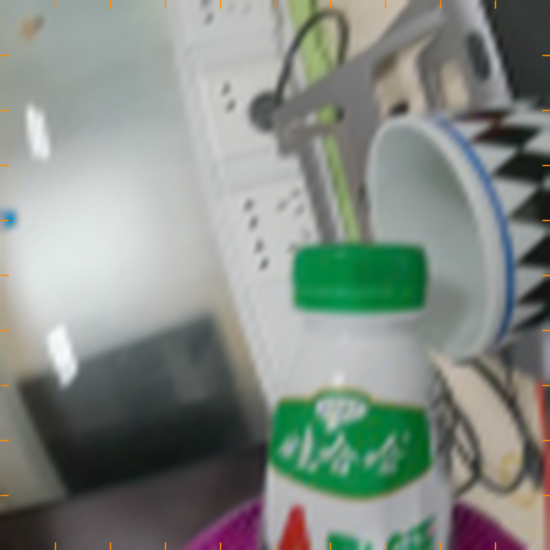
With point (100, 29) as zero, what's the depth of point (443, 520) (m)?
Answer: -0.323 m
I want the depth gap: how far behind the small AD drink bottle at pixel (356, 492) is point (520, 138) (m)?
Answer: 0.021 m
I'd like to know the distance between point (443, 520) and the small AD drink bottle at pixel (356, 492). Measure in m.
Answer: 0.027 m
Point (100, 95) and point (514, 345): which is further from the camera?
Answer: Point (100, 95)
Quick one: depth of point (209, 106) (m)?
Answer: 0.412 m
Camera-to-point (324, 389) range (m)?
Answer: 0.101 m
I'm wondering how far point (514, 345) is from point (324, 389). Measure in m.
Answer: 0.196 m
